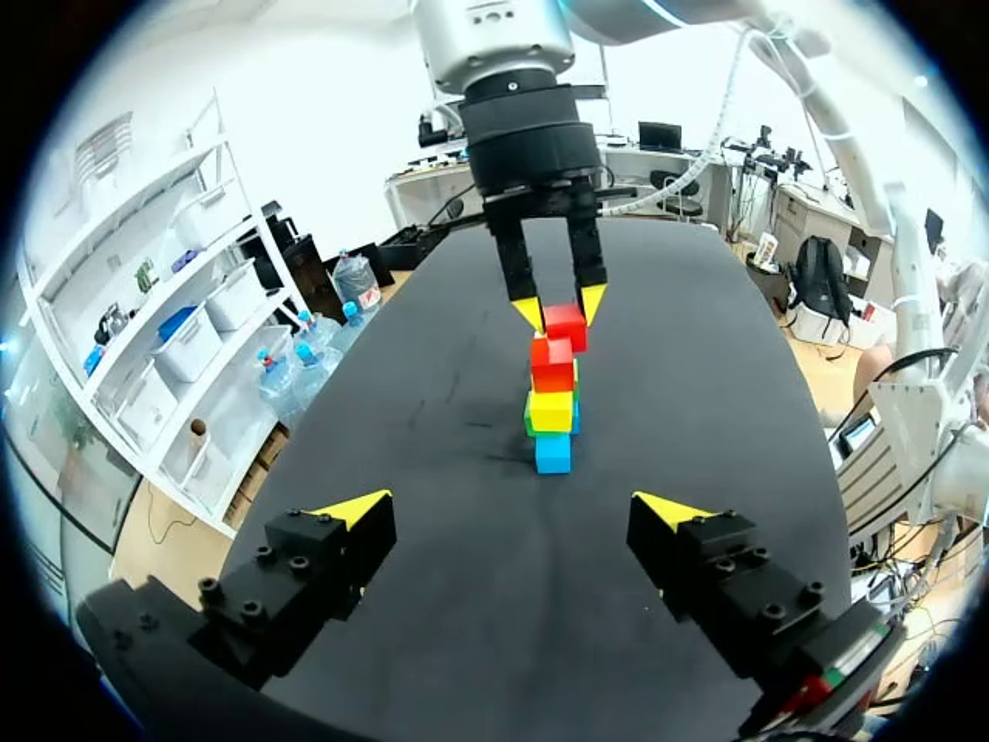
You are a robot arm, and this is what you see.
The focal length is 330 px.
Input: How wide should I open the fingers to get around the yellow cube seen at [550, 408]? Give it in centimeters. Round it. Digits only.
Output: 3
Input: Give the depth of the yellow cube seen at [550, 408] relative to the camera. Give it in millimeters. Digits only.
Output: 240
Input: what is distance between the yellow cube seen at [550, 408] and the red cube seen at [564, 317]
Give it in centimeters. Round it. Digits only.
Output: 7
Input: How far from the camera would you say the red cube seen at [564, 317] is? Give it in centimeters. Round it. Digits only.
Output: 25
